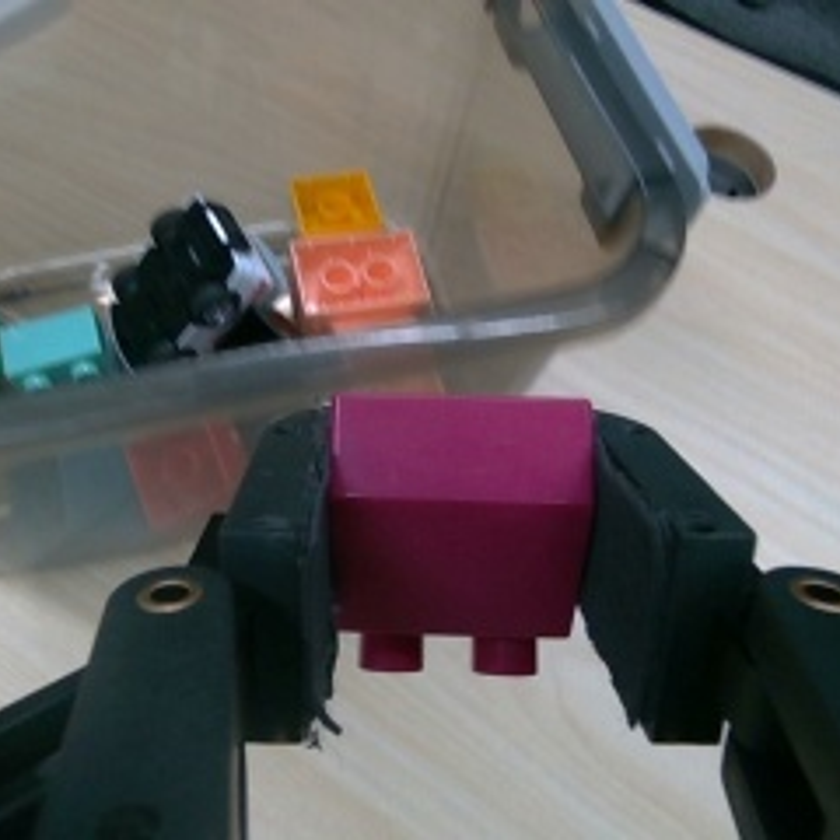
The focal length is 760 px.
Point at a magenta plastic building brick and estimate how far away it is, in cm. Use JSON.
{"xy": [460, 509], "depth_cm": 9.3}
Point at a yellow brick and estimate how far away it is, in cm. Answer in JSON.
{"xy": [334, 201], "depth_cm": 30.4}
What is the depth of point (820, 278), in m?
0.340
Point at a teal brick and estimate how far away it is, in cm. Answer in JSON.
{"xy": [57, 348], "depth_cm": 25.0}
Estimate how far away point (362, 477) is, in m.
0.094
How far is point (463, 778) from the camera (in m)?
0.235
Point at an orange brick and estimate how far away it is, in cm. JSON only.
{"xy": [358, 274], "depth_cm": 29.1}
